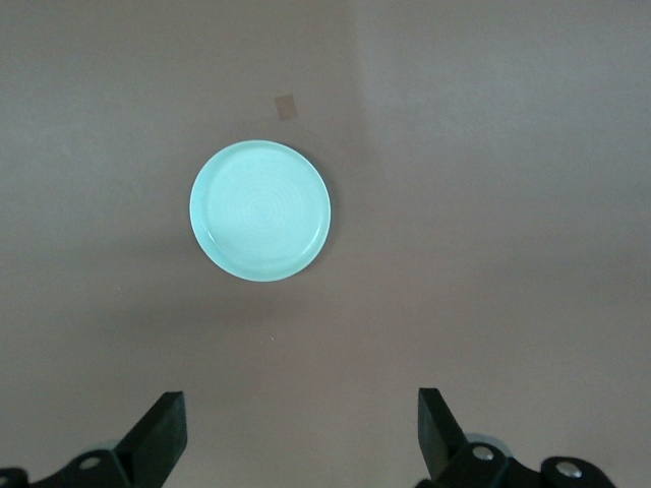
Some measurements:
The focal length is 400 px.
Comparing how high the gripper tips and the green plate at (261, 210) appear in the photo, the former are lower.
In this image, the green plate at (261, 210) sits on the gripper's left.
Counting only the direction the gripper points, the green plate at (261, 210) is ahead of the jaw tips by 14.6 inches.
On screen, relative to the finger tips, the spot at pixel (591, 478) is lower.
